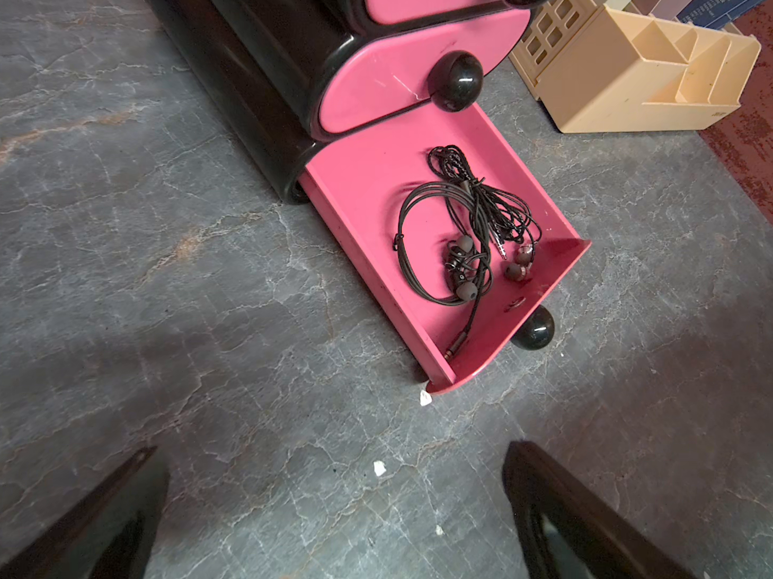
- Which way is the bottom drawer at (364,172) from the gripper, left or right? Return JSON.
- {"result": "right"}
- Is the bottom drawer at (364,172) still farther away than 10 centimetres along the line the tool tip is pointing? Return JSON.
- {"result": true}
